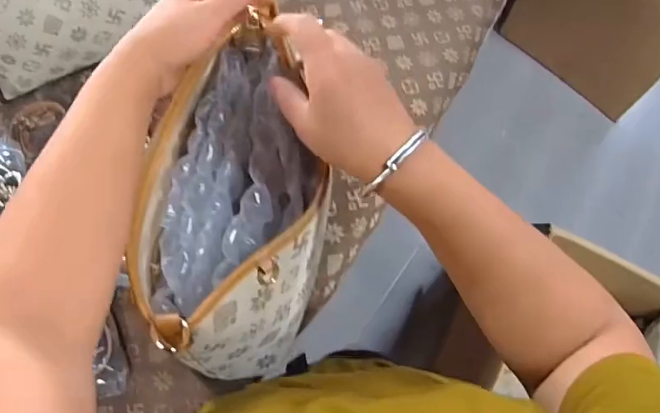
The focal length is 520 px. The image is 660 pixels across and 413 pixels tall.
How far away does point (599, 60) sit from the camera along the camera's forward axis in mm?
1328

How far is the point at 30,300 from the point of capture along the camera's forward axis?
226mm

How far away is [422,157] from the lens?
1.074ft

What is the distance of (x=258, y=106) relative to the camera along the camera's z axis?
1.267 feet

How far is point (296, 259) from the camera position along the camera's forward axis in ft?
1.20

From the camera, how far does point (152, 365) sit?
50.7 centimetres

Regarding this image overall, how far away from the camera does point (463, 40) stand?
2.124 feet

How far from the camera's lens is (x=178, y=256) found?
1.152 feet

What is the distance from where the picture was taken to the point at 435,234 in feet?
1.07

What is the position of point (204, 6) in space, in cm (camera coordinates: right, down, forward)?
(-8.1, -13.6, 32.3)
